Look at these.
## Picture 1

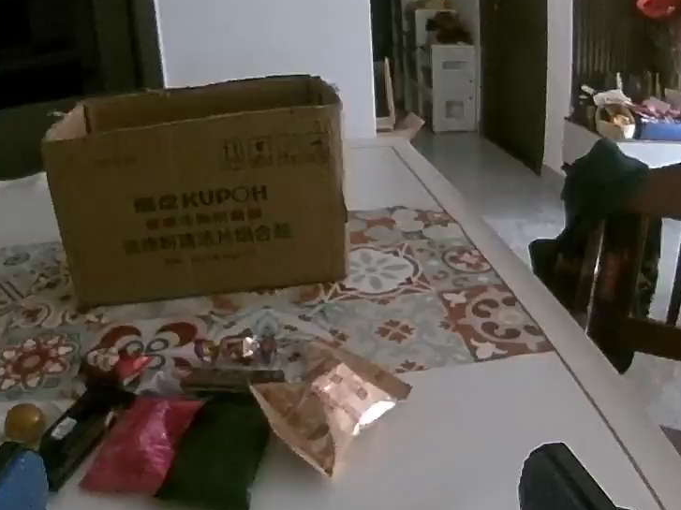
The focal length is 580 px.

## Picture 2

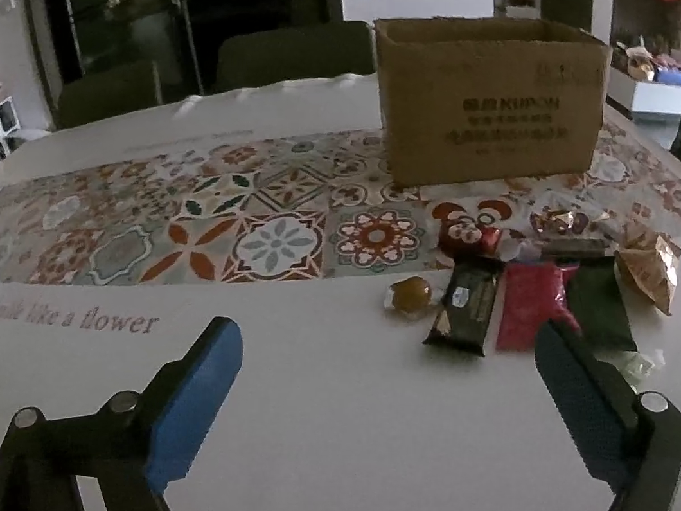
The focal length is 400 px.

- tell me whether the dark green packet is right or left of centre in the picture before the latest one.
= left
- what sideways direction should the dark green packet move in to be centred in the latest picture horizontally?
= left
